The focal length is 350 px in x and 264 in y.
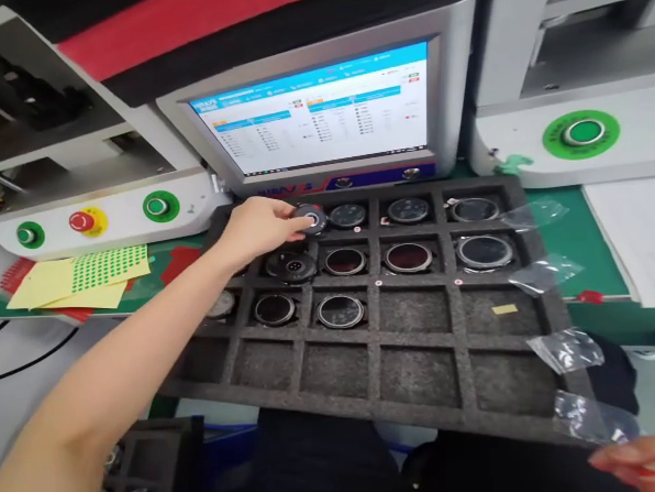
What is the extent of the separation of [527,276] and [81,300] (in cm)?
54.4

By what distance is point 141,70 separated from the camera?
28.2 cm

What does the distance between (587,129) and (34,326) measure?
3.057 ft

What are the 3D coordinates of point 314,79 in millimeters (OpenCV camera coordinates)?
(-13, -193, 320)

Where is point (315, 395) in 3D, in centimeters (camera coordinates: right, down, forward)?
(-1.1, 17.0, 29.5)

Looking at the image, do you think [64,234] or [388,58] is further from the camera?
[64,234]

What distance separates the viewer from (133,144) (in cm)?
51.1

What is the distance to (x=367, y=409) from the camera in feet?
0.916

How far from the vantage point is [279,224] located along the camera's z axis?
12.73 inches

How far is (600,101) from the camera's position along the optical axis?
0.375 meters

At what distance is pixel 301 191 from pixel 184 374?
1.047 feet

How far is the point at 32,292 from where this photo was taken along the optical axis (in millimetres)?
489

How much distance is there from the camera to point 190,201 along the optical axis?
18.23 inches

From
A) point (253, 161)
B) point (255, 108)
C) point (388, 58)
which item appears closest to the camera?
point (388, 58)

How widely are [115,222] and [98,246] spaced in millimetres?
66

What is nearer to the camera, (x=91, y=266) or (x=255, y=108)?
(x=255, y=108)

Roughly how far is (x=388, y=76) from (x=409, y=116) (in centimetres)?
5.6

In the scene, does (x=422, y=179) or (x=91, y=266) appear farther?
(x=91, y=266)

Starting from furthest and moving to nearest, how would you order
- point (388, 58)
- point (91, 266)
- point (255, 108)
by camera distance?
point (91, 266)
point (255, 108)
point (388, 58)

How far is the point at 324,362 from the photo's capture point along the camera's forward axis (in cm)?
32.4

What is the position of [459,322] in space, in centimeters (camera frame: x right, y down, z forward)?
(10.8, 8.5, 30.9)

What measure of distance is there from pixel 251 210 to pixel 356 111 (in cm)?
16.4

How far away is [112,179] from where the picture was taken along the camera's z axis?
52.6 centimetres
